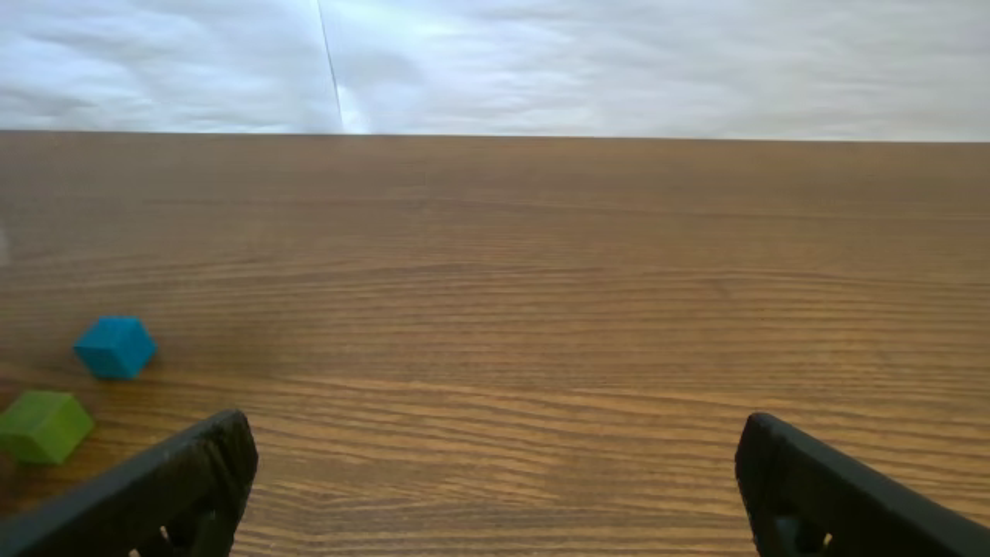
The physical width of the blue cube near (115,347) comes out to 4 cm.
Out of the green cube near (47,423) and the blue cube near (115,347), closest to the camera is the green cube.
